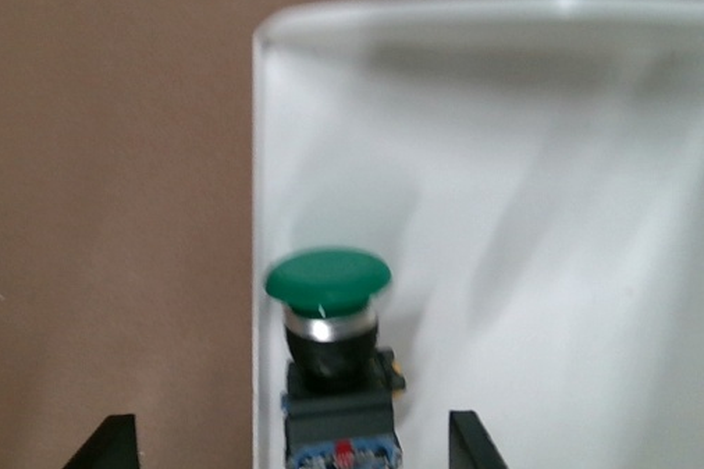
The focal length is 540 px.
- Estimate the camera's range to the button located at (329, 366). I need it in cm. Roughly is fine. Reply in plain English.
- That's 21 cm.
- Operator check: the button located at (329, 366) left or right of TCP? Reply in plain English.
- Right, as far as I can tell.
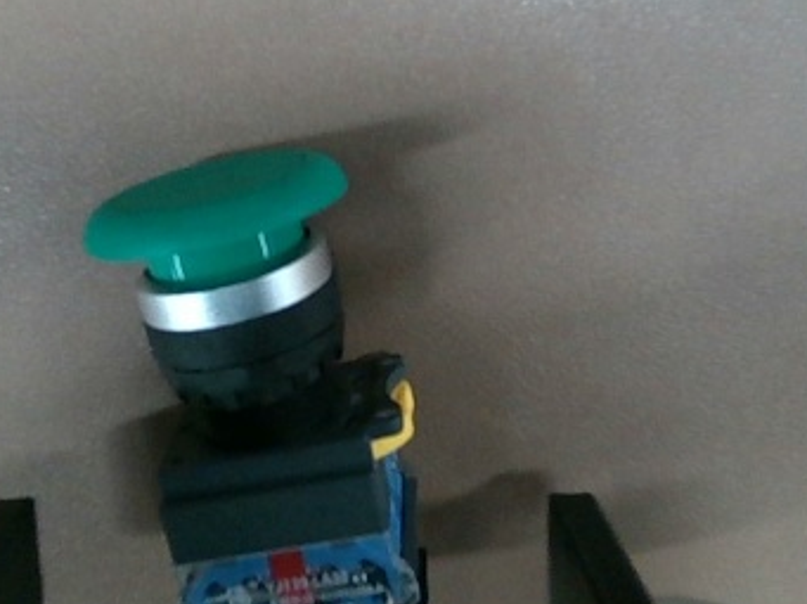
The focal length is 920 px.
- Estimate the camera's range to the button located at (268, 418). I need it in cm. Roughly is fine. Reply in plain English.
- That's 13 cm.
